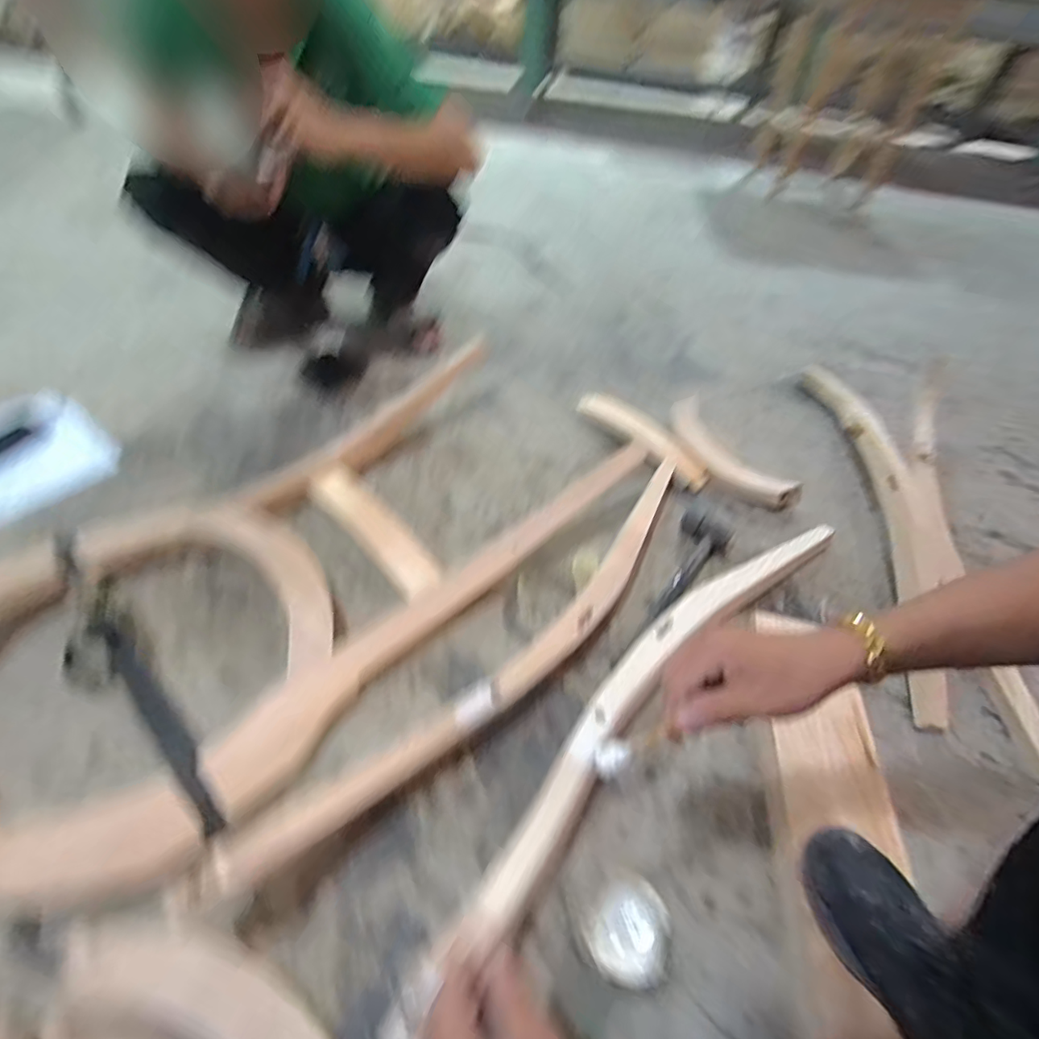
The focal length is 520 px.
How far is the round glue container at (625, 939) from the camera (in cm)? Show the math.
Edges: (627, 872), (627, 990)
Real size ~ 11.4 cm
Apparent size = 990 - 872 = 118 px
Depth = focal length * real size / apparent size = 520 * 11.4 / 118 = 50.2 cm
